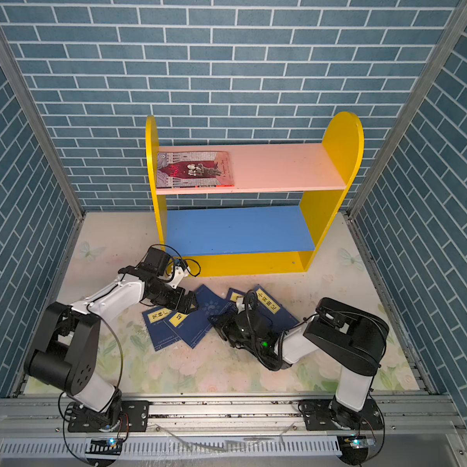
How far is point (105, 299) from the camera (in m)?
0.538
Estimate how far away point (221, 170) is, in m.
0.763
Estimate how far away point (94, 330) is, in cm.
46.9
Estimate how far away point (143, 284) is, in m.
0.646
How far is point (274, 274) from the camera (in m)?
1.049
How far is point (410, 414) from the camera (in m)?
0.769
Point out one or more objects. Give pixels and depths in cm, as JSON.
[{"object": "pink red cover book", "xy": [176, 169], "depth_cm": 76.4}, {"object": "aluminium base rail", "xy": [169, 421], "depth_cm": 74.9}]
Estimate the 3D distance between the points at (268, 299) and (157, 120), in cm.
70.5
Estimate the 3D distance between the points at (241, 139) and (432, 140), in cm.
57.4
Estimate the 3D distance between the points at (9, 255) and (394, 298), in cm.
127.0
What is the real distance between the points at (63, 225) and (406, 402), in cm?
129.7
